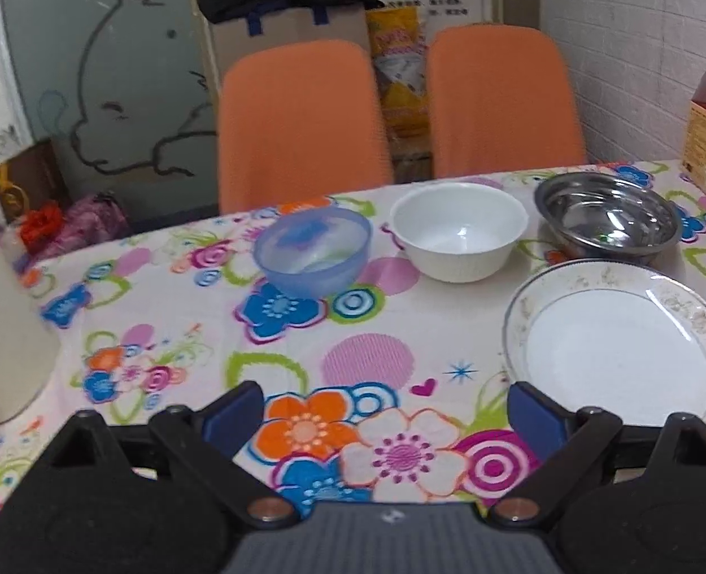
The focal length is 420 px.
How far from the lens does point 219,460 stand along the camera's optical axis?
0.077 metres

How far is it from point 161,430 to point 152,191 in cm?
159.3

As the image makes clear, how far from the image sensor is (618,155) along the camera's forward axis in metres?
0.889

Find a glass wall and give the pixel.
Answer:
[101,78]

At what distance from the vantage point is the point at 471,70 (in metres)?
0.810

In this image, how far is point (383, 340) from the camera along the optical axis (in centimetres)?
30.4

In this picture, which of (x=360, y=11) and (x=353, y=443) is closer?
(x=353, y=443)

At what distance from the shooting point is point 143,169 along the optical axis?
4.566 feet

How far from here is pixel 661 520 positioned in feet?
0.147

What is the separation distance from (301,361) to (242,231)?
0.707 feet

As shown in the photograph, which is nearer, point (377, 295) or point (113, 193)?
point (377, 295)

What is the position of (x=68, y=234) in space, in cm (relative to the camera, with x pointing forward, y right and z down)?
(114.7, -94.3, -16.8)

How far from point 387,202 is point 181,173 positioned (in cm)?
122.4

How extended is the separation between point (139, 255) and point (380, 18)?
101.7cm

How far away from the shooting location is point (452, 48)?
79.5 cm

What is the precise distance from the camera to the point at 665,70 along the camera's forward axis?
0.619m

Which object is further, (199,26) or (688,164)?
(199,26)

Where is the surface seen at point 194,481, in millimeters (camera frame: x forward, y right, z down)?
(73, -32, 38)
